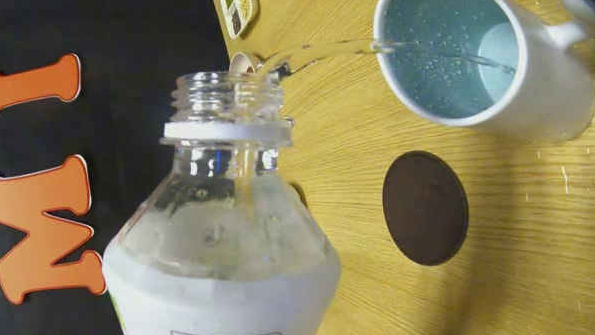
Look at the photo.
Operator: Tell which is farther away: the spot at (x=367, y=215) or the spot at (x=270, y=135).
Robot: The spot at (x=367, y=215).
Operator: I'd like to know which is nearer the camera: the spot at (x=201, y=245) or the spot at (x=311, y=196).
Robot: The spot at (x=201, y=245).
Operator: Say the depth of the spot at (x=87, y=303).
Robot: 56.2 cm.
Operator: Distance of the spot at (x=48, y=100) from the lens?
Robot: 59.9 cm.
